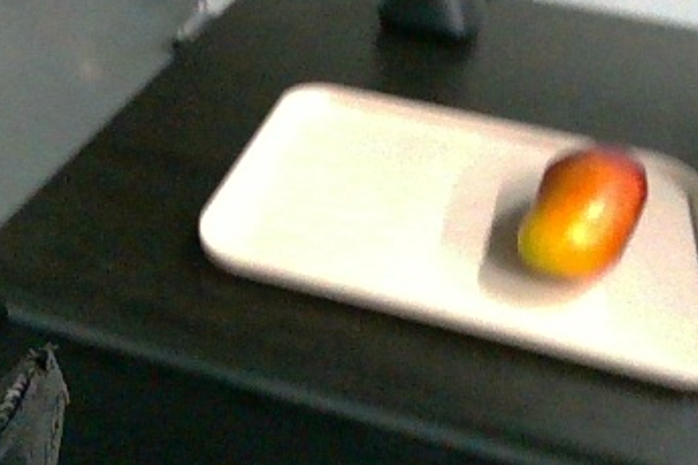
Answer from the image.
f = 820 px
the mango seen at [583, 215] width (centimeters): 5.8
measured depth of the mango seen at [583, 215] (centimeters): 45.0
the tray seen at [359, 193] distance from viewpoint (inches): 20.9
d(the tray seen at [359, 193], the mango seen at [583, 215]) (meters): 0.145
